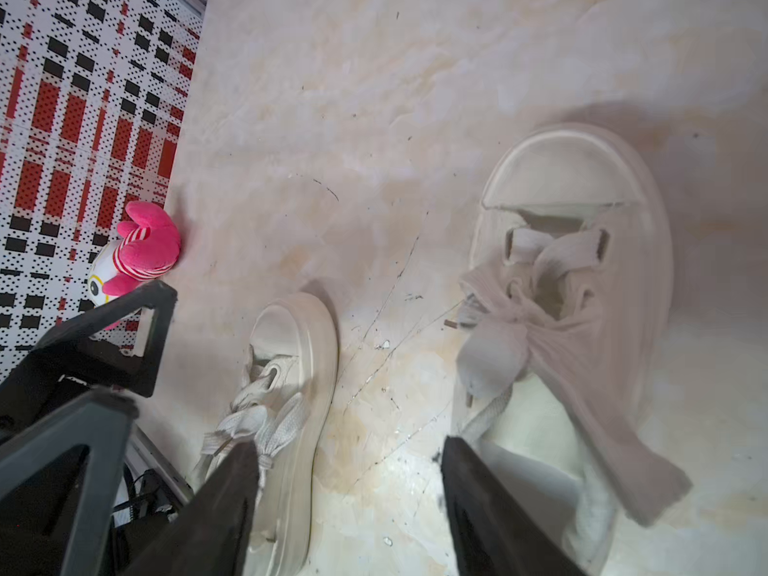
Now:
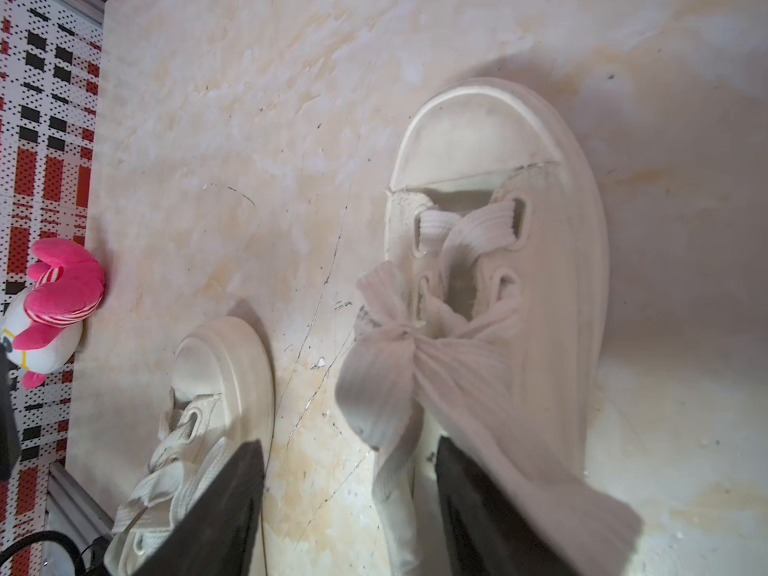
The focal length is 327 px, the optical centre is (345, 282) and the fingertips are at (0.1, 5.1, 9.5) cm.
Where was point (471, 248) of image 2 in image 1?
[561, 264]
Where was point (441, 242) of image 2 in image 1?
[535, 255]
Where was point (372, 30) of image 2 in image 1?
[473, 61]
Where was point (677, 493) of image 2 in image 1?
[708, 496]
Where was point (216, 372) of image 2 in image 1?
[296, 337]
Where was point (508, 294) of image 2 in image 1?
[590, 304]
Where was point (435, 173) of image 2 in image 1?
[530, 198]
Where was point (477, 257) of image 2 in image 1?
[566, 272]
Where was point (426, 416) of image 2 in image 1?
[518, 385]
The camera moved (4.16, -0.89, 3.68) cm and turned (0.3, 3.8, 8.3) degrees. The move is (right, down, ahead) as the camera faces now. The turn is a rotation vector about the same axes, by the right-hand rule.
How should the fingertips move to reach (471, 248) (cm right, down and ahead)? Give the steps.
In image 1: (561, 264)
Lens distortion: small
Corrected for the turn = (561, 264) rotated by (-0.3, -3.8, -8.3) degrees = (527, 238)
Shift in x = 527 - 471 = 56 px
Pixels from centre = 527 - 345 = 182 px
Depth = (focal length * move right - pixels from centre * move ahead) / shift = (327 * 4.16 - 182 * 3.68) / 56 = (1360.32 - 669.76) / 56 = 690.56 / 56 = 12.3 cm
Right of the camera = (x - centre x) * depth / focal length = (471 - 345) * 12.3 / 327 = 4.7 cm
Down from the camera = (y - centre y) * depth / focal length = (248 - 282) * 12.3 / 327 = -1.3 cm
From the fingertips = (right, down, depth) - fingertips = (4.7, -1.3, 12.3) - (0.1, 5.1, 9.5) = (4.6, -6.4, 2.8) cm
Between the fingers? no
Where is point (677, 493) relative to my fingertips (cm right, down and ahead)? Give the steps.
In image 1: (708, 496)
Lens distortion: small
Corrected for the turn = (708, 496) rotated by (-0.3, -3.8, -8.3) degrees = (688, 434)
Shift in y = 434 - 493 = -59 px
Pixels from centre = 434 - 282 = 152 px
Depth = (focal length * move down - pixels from centre * move ahead) / shift = (327 * (-0.89) - 152 * 3.68) / (-59) = (-291.03 - 559.36) / (-59) = -850.39 / (-59) = 14.4 cm
Right of the camera: about 14.7 cm
Down from the camera: about 8.7 cm
From the fingertips = (right, down, depth) - fingertips = (14.7, 8.7, 14.4) - (0.1, 5.1, 9.5) = (14.6, 3.6, 4.9) cm
Between the fingers? no
